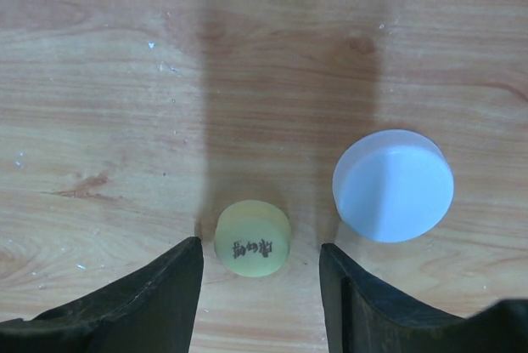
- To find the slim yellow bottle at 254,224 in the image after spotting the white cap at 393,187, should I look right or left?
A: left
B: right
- A: left
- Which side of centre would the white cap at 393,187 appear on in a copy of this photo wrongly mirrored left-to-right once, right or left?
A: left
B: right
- A: left
